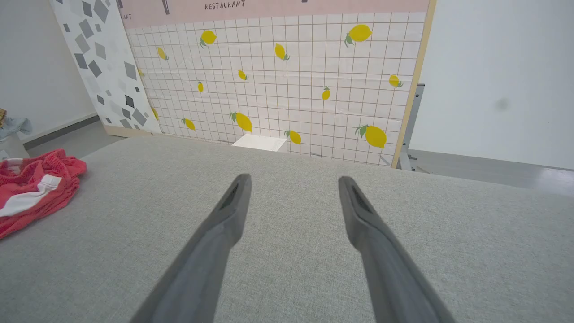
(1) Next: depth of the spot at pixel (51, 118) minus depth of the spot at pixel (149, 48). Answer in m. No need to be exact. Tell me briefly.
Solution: by 0.49m
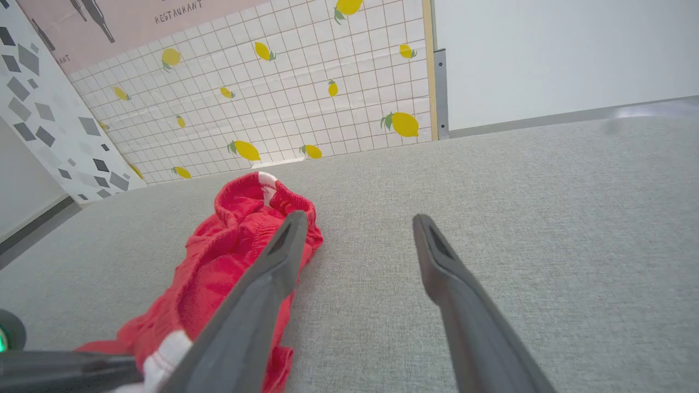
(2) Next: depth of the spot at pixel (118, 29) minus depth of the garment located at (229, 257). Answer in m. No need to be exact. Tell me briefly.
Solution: by 0.64m
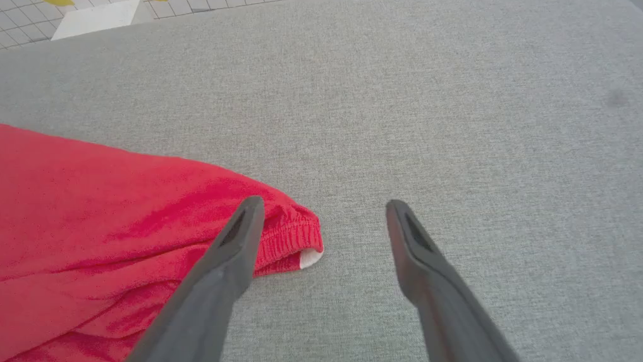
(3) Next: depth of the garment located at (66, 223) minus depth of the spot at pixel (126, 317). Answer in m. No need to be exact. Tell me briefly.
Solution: by 0.03m
